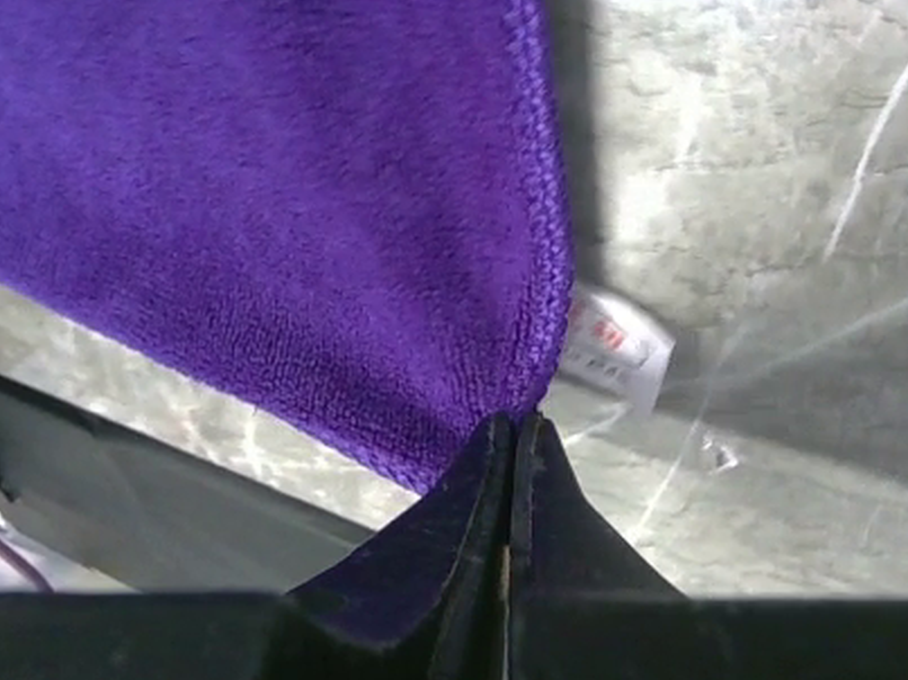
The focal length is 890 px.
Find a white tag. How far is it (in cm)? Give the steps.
Pixel: (618, 352)
Edge pixels: (569, 335), (665, 367)
Span in pixels = sqrt((665 - 569)**2 + (367 - 335)**2) = 101 px
Actual span ~ 1.8 cm
Depth = focal length * actual span / span in pixels = 890 * 1.8 / 101 = 15.9 cm
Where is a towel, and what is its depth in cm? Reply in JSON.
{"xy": [188, 59], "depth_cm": 15.7}
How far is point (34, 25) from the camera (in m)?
0.175
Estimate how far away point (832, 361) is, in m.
0.129
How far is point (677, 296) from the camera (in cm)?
13.6
